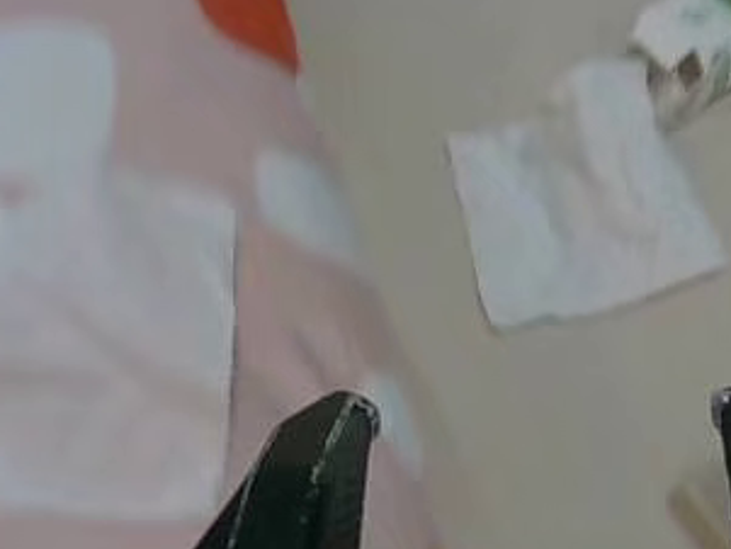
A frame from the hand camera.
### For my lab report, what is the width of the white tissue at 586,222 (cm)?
8.8 centimeters wide.

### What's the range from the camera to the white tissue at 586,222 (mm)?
It's about 373 millimeters away.

